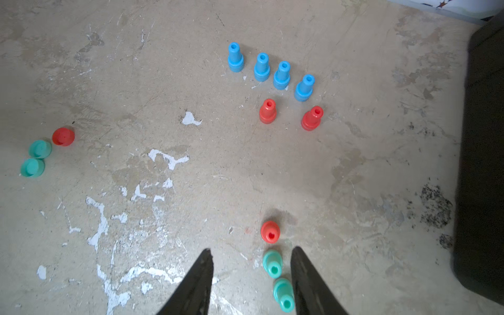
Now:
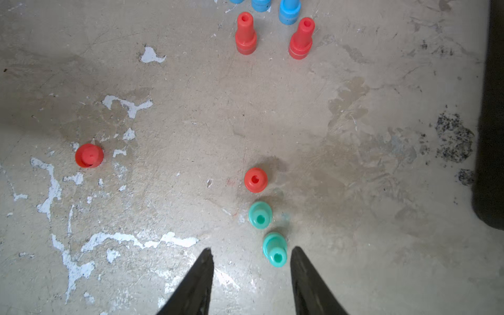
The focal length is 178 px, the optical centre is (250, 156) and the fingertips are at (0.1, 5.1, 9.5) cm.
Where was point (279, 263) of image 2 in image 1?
[287, 309]
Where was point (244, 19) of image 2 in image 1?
[269, 104]
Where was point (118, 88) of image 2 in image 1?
[162, 143]
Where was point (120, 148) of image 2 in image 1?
[160, 194]
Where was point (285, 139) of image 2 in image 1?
[295, 197]
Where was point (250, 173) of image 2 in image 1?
[265, 224]
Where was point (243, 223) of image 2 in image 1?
[257, 268]
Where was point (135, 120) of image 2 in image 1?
[173, 171]
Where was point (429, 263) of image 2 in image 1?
out of view
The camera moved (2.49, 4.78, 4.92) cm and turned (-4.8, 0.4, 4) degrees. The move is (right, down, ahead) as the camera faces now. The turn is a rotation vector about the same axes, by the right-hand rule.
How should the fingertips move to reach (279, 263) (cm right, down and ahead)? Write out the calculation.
In image 1: (287, 309)
Lens distortion: small, but non-square pixels can throw off triangulation
Depth ≈ 16.3 cm
Right of the camera ≈ 2.6 cm
Down from the camera ≈ 9.2 cm
Offset = (right, down, depth) - fingertips = (2.6, 9.2, 16.3) - (0.1, 5.1, 9.5) = (2.5, 4.1, 6.8) cm
Between the fingers? no
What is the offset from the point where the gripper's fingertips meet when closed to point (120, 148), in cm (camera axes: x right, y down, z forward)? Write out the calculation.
In image 1: (160, 194)
Lens distortion: small
With the camera's turn undone = (160, 194) rotated by (4.8, -0.4, -4) degrees = (162, 185)
Shift in x = 162 - 120 = 42 px
Pixels from centre = 162 - 250 = -88 px
Depth = (focal length · move right - pixels from centre · move ahead) / shift = (178 · 2.49 - (-88) · 4.92) / 42 = (443.22 - (-432.96)) / 42 = 876.18 / 42 = 20.9 cm
Right of the camera = (x - centre x) · depth / focal length = (120 - 250) · 20.9 / 178 = -15.3 cm
Down from the camera = (y - centre y) · depth / focal length = (148 - 156) · 20.9 / 178 = -0.9 cm
Offset = (right, down, depth) - fingertips = (-15.3, -0.9, 20.9) - (0.1, 5.1, 9.5) = (-15.4, -6.0, 11.4) cm
Between the fingers? no
